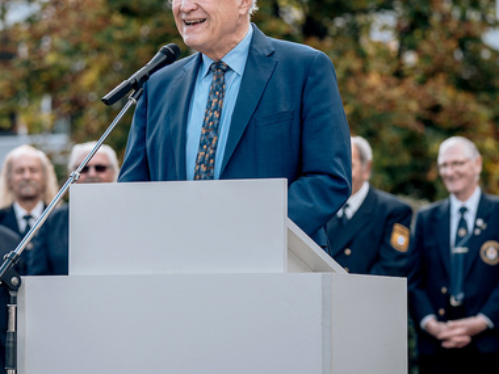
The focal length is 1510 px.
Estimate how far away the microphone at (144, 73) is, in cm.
506.2
